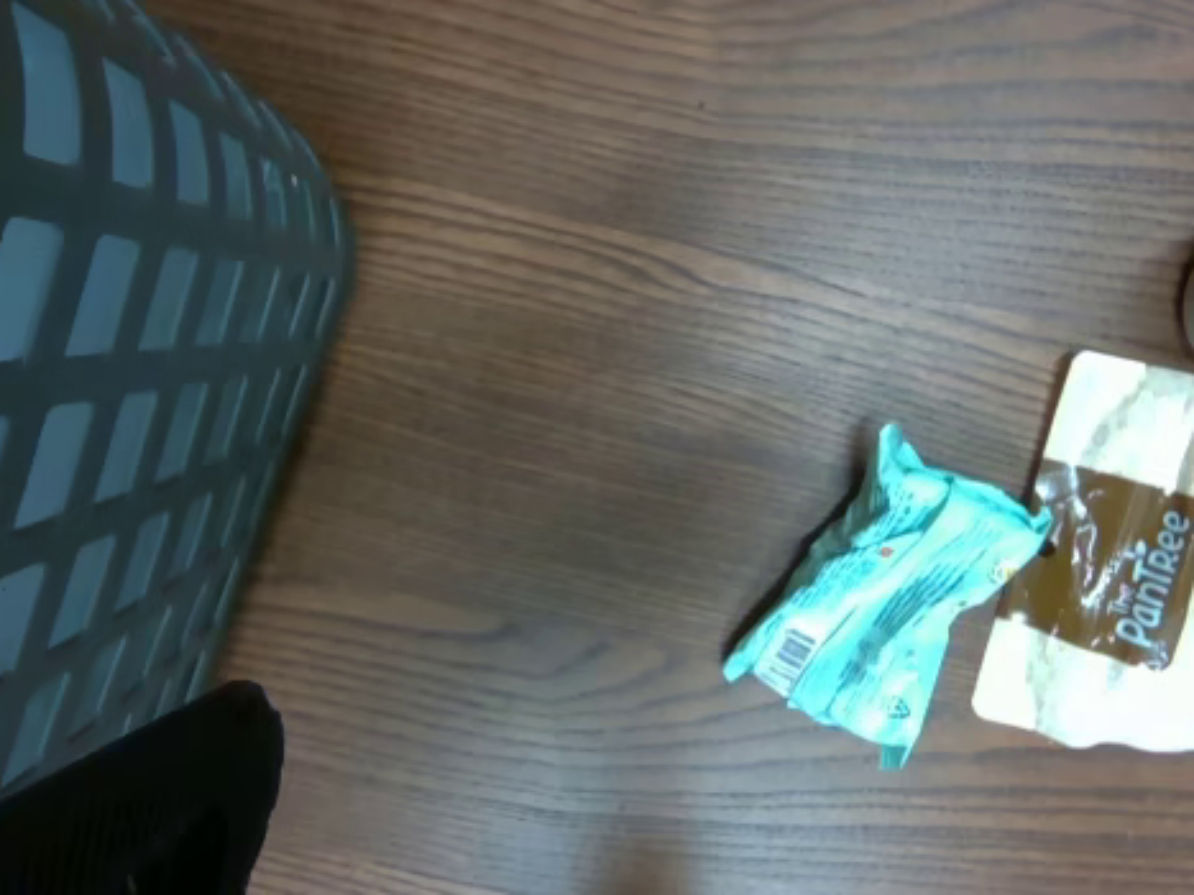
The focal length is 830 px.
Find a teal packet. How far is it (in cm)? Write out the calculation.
Pixel: (931, 540)
Endpoints: (812, 717), (963, 477)
Size in pixels = sqrt((963 - 812)^2 + (717 - 477)^2) = 284 px
Real size ≈ 11.2 cm
Depth = focal length * real size / size in pixels = 830 * 11.2 / 284 = 32.7 cm
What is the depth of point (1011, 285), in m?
0.327
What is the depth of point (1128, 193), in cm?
32.3
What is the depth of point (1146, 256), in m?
0.326
